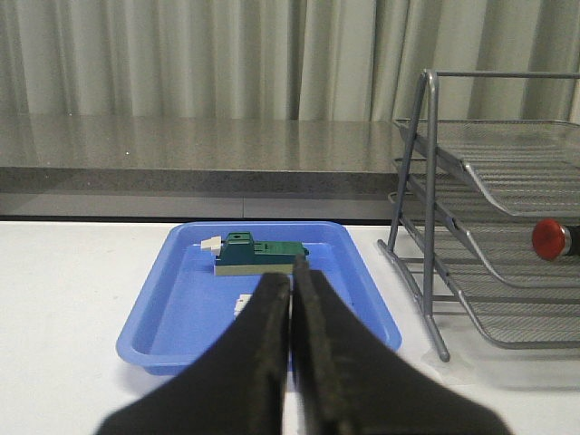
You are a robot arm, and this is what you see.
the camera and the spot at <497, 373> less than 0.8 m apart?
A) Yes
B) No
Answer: A)
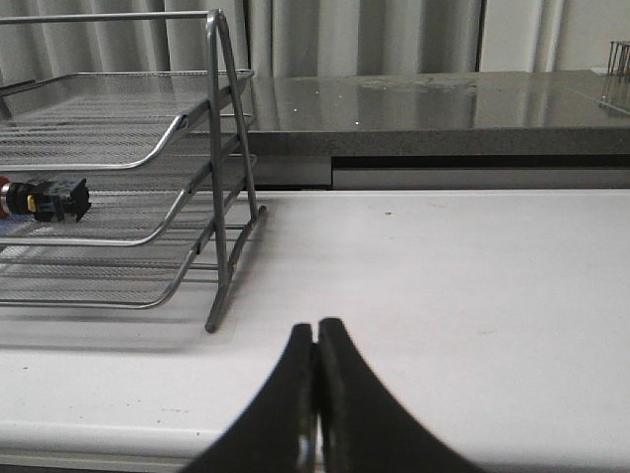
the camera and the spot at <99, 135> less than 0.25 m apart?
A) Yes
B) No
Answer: B)
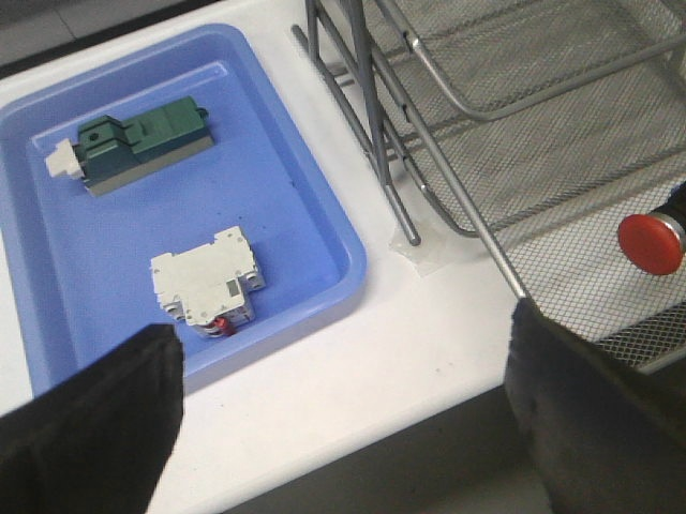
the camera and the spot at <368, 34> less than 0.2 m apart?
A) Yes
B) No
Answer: B)
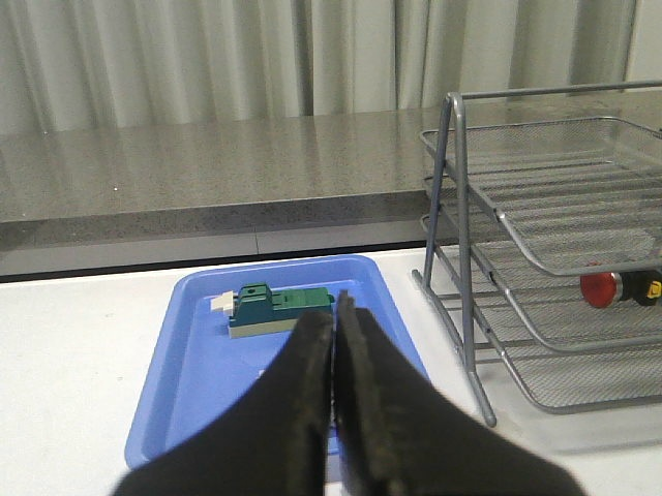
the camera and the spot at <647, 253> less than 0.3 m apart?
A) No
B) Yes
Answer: A)
